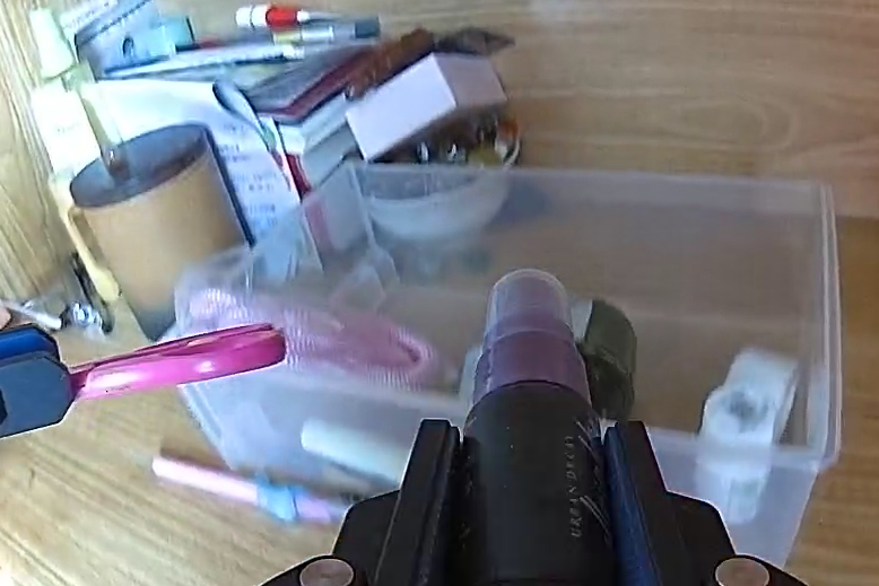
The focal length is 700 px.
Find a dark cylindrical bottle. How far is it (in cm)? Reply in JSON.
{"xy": [533, 496], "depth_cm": 9.7}
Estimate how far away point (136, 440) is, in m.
0.327
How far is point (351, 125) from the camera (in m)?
0.404
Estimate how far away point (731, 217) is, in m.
0.314
